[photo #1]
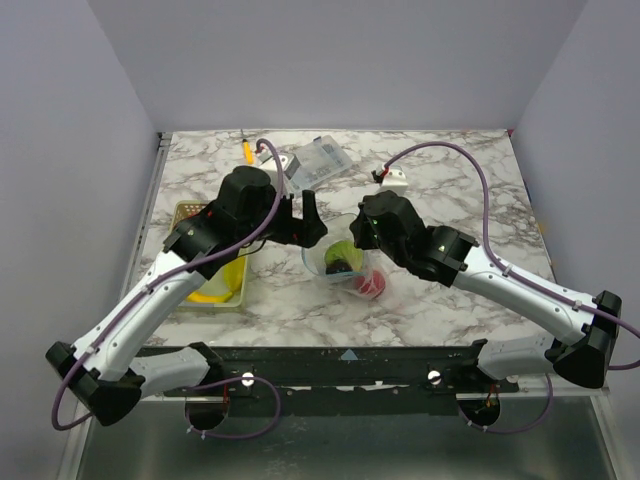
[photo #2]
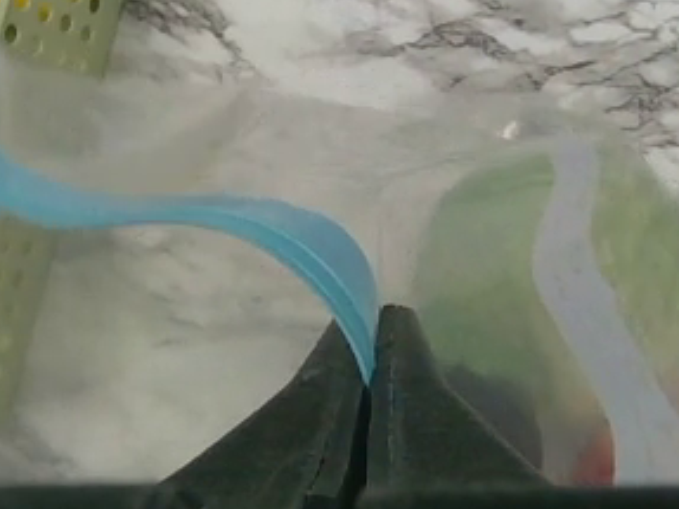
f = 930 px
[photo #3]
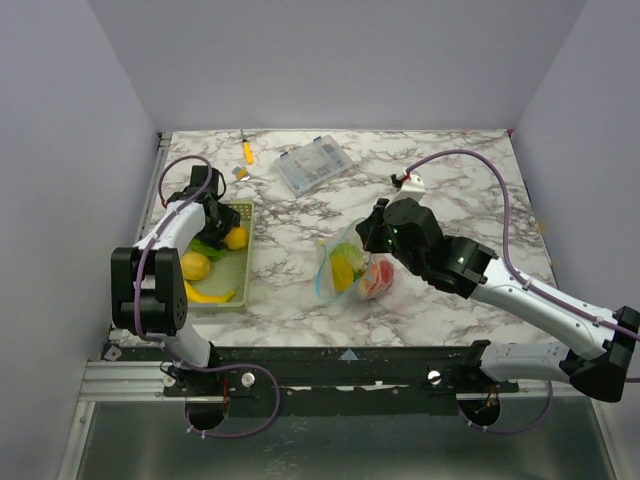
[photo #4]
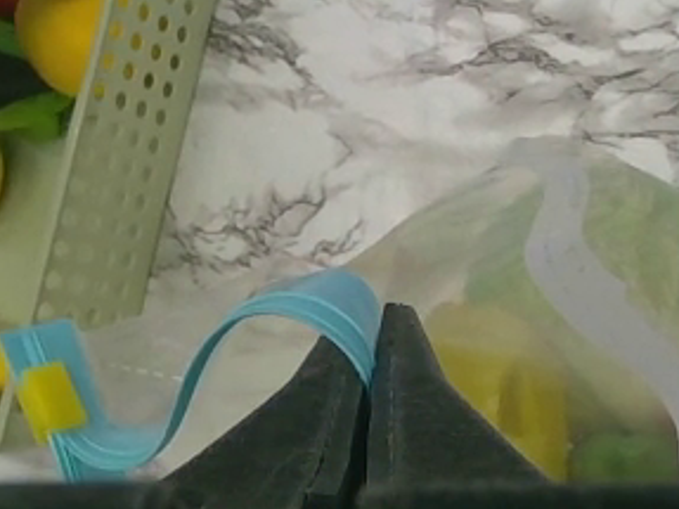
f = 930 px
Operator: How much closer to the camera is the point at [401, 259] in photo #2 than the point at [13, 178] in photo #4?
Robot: 162 mm
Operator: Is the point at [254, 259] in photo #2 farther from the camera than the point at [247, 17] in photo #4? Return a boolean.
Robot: False
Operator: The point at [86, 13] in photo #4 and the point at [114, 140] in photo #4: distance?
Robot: 66 mm
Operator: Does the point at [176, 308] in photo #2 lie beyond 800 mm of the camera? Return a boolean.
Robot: False
